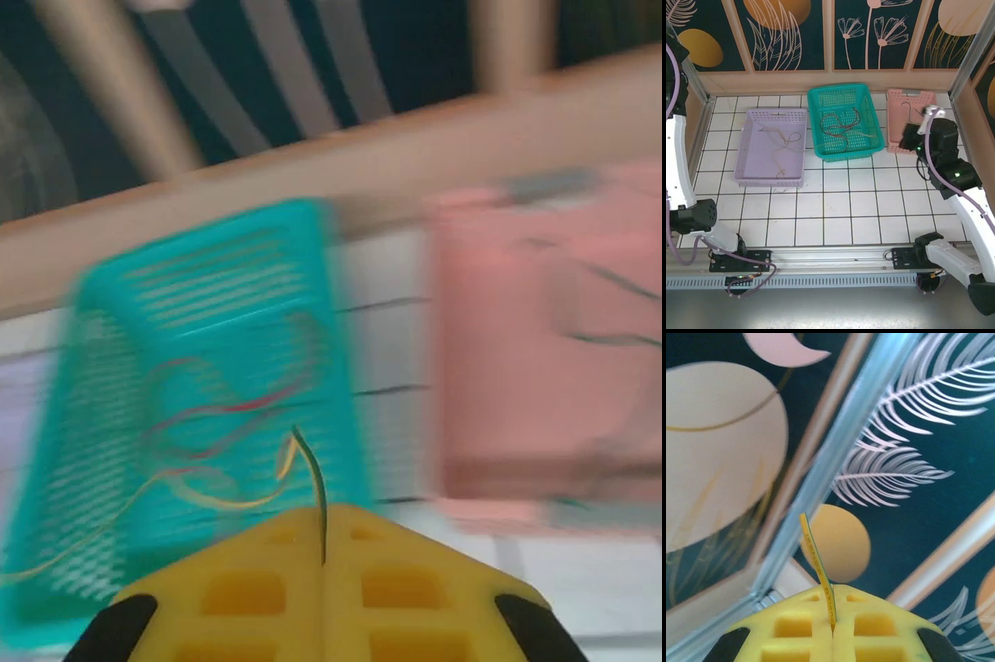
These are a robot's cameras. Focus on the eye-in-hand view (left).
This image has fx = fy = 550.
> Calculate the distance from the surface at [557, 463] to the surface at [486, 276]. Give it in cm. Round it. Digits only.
19
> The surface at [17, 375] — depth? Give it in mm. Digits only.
620
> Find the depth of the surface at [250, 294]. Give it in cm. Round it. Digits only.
57
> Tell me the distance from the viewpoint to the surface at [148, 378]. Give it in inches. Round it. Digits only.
22
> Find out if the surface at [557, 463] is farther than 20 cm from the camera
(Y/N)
Y.
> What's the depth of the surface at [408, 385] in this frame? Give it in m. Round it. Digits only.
0.47
